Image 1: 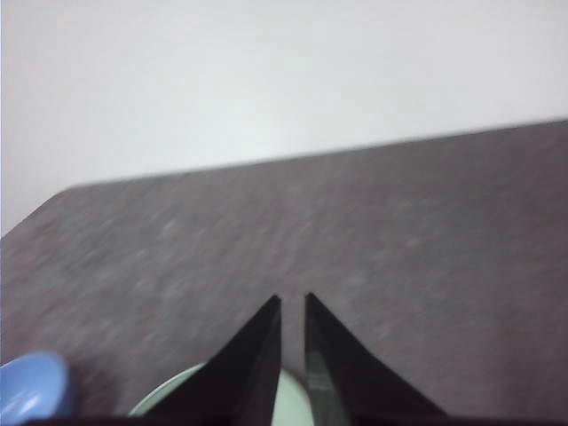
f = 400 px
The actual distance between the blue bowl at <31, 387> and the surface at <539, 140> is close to 73cm.
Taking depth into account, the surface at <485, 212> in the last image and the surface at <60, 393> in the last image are 51cm apart.
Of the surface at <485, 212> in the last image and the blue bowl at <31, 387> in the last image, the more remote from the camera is the surface at <485, 212> in the last image.
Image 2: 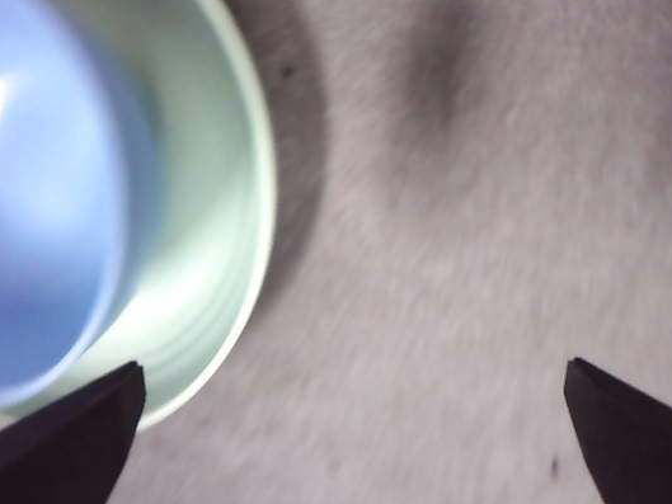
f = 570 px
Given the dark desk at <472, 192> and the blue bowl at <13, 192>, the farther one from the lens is the blue bowl.
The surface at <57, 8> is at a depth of 21cm.
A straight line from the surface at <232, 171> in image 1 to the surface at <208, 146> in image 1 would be 8cm long.
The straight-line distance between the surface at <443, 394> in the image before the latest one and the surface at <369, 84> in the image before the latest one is 48cm.
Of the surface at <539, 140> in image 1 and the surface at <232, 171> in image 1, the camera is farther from the surface at <232, 171> in image 1.
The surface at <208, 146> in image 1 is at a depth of 82cm.
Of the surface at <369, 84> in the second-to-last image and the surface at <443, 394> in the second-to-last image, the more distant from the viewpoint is the surface at <369, 84> in the second-to-last image.
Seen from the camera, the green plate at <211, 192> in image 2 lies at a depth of 22cm.
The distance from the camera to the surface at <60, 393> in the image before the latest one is 38cm.
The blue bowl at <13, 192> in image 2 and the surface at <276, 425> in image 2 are 14cm apart.
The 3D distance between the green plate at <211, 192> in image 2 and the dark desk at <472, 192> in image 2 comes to 10cm.
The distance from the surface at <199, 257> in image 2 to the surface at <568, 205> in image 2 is 14cm.
